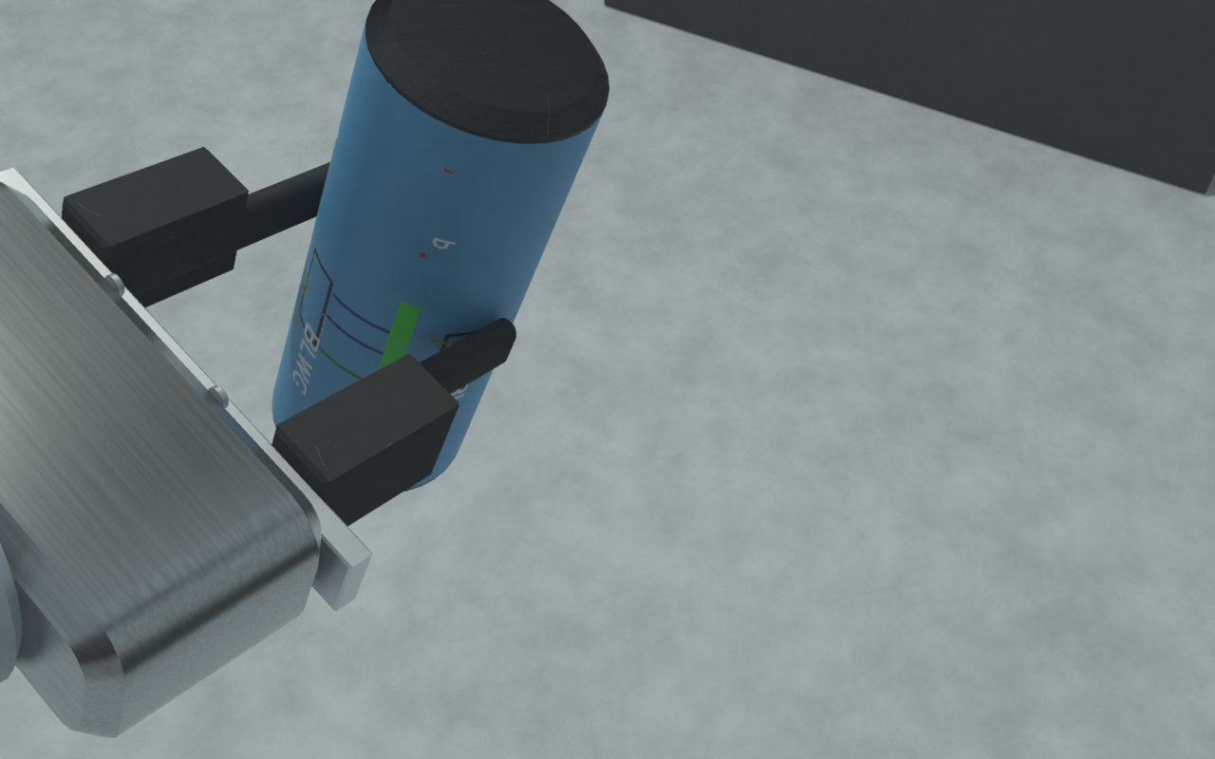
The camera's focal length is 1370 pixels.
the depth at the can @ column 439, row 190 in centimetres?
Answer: From the viewpoint of this photo, the can @ column 439, row 190 is 28.2 centimetres away.
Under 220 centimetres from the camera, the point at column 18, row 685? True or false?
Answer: True.
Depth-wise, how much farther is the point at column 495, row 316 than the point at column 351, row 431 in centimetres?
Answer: The additional distance from the camera to the point at column 495, row 316, beyond the point at column 351, row 431, is 4.3 centimetres.
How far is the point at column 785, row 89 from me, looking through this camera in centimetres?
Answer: The photo places the point at column 785, row 89 at a depth of 162.9 centimetres.
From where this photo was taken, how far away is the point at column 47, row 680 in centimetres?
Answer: The z-distance from the camera to the point at column 47, row 680 is 24.4 centimetres.
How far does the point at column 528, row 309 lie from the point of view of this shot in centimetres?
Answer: The estimated depth of the point at column 528, row 309 from the camera is 138.6 centimetres.
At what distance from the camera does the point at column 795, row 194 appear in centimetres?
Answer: From where the picture was taken, the point at column 795, row 194 is about 150.5 centimetres away.
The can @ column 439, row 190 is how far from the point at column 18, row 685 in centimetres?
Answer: A straight line from the point at column 18, row 685 to the can @ column 439, row 190 would be 97.5 centimetres long.
